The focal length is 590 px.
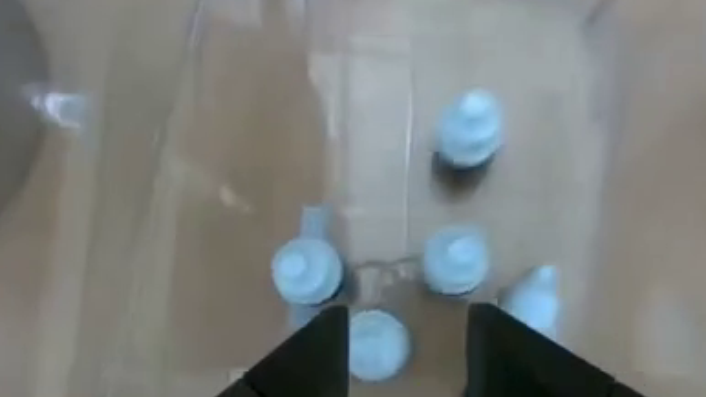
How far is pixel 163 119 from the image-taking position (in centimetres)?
20.1

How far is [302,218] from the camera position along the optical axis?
0.188 meters

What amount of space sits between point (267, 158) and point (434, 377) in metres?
0.087

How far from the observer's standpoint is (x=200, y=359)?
18.2cm

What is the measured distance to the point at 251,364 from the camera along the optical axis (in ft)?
0.590

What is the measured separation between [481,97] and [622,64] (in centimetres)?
6.9

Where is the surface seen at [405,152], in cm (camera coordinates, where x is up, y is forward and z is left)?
(1.5, 19.1, -1.7)

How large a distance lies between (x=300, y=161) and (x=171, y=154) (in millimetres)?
44

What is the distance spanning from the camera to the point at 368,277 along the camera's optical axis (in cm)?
18.2

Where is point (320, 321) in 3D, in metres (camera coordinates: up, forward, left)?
(-0.019, 0.093, 0.005)

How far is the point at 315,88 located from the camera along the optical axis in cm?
20.0

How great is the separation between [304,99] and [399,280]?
0.068 meters

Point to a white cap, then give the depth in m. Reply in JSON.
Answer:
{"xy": [374, 348], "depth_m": 0.143}

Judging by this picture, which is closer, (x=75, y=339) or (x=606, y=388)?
(x=606, y=388)

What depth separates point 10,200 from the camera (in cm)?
19.9

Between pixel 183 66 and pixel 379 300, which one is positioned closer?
pixel 379 300

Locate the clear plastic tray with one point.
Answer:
(246, 17)

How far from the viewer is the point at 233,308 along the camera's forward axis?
184mm
